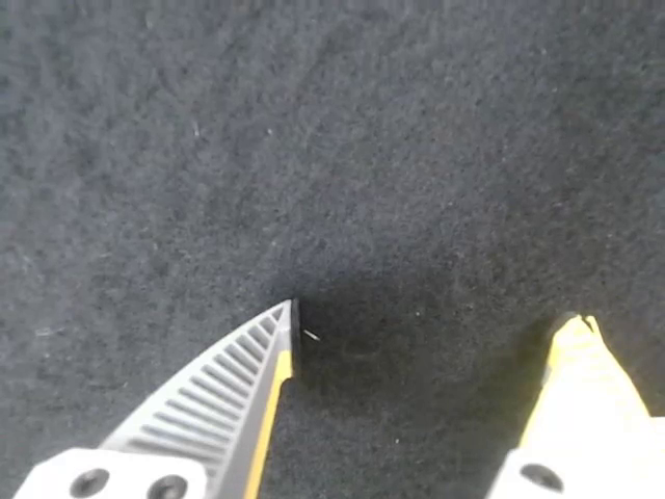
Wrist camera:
depth of the spot at pixel (446, 137)	4.0 inches
spatial distance the spot at pixel (372, 408) to the spot at pixel (504, 322)	1.6 inches
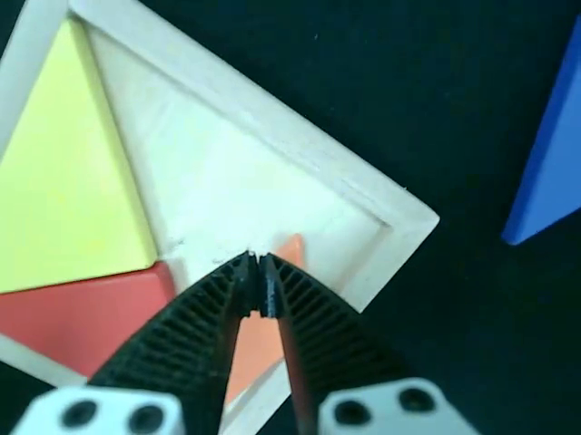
depth of the spot at pixel (324, 256)	5.3 inches
spatial distance the spot at pixel (130, 309) to the spot at pixel (324, 256)	2.6 inches
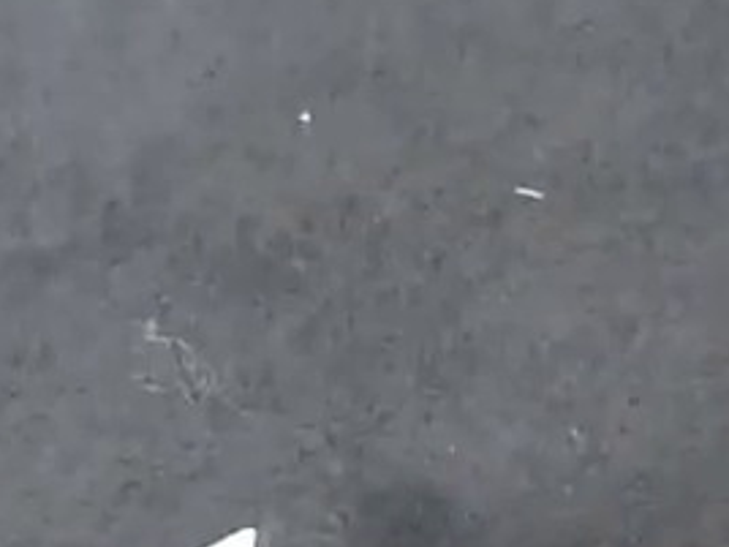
depth of the spot at pixel (572, 289)	5.8 inches
spatial distance the spot at pixel (572, 289) to the spot at pixel (197, 493)	2.0 inches
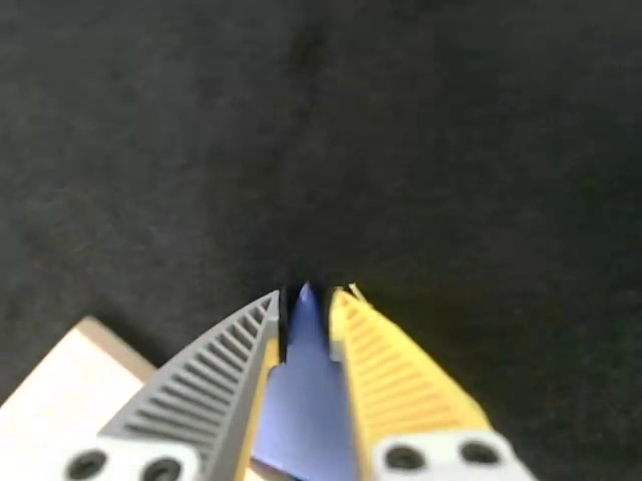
depth of the spot at pixel (415, 82)	3.8 inches
spatial distance the spot at pixel (465, 219) to the spot at pixel (330, 107)	1.6 inches
